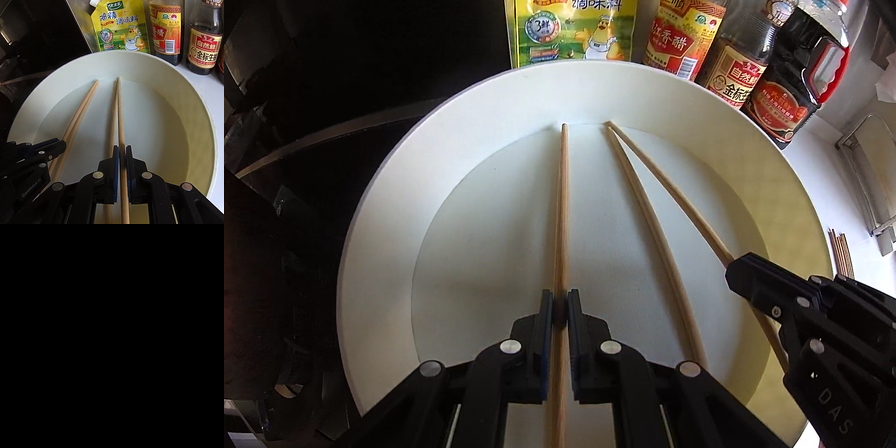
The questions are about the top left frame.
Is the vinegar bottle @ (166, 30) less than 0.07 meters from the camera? No
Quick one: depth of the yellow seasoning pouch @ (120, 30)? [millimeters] Roughly 250 millimeters
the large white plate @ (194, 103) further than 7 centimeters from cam Yes
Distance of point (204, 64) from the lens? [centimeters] Roughly 19 centimeters
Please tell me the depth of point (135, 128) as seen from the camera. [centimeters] Roughly 17 centimeters
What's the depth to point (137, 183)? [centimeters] Roughly 7 centimeters
